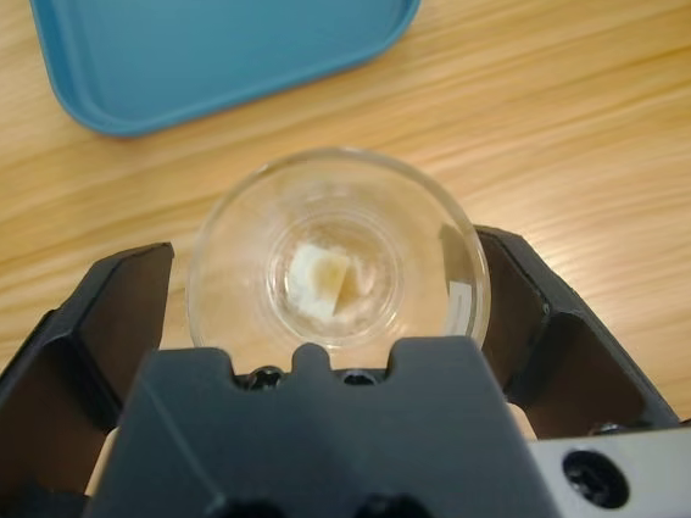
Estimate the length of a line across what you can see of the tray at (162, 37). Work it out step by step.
True size ~ 16.3 cm
Edges: (40, 40), (395, 40)
Size in pixels = 395 - 40 = 355 px
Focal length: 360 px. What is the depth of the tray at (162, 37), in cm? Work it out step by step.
Distance = focal length * true size / size in pixels = 360 * 16.3 / 355 = 16.5 cm
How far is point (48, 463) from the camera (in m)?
0.07
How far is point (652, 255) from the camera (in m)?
0.15
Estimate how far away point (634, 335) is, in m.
0.16
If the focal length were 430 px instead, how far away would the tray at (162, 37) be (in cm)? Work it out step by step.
Distance = focal length * true size / size in pixels = 430 * 16.3 / 355 = 19.7 cm
